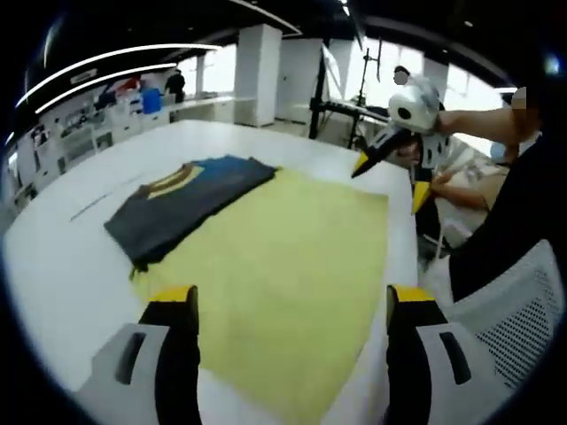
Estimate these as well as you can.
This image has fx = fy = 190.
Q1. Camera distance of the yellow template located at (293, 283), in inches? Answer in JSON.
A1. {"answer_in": 7.2}

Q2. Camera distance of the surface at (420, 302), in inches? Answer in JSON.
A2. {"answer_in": 2.9}

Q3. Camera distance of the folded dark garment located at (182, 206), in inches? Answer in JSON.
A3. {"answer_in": 10.1}

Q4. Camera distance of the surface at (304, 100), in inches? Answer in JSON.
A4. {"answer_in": 169.5}

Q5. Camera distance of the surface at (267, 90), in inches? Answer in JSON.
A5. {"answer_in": 148.8}

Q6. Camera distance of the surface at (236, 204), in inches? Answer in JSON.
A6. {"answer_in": 11.1}

